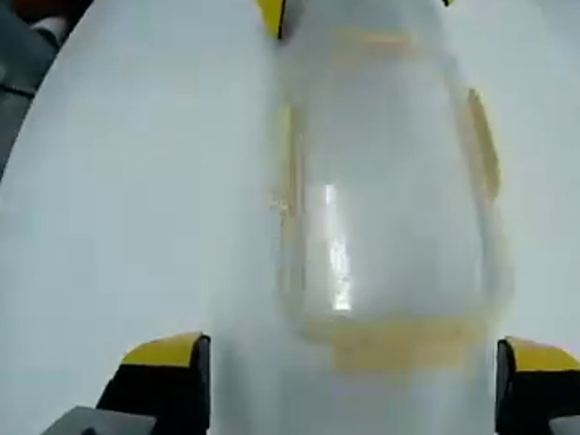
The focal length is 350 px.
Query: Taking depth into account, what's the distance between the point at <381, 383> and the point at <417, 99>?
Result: Looks like 16.0 centimetres.
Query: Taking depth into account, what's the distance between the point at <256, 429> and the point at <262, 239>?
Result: Looks like 9.4 centimetres.
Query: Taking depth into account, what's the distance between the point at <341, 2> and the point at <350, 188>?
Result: Looks like 16.6 centimetres.
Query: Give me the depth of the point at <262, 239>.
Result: I'd say 17.4 centimetres.
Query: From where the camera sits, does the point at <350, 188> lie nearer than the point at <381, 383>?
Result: No
